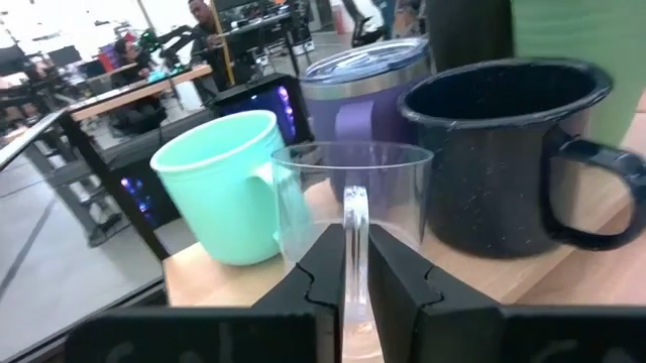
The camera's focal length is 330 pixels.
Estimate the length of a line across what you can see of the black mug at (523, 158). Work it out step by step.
True span ≈ 11.8 cm
Endpoints: (515, 59), (532, 255)
Span in the image = sqrt((532 - 515)^2 + (255 - 59)^2) = 197 px
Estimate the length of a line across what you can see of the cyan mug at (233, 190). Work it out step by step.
True span ≈ 11.0 cm
Endpoints: (206, 123), (262, 262)
Span in the image = sqrt((262 - 206)^2 + (262 - 123)^2) = 150 px
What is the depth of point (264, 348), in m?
0.036
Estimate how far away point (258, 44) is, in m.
2.627
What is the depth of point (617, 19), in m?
0.174
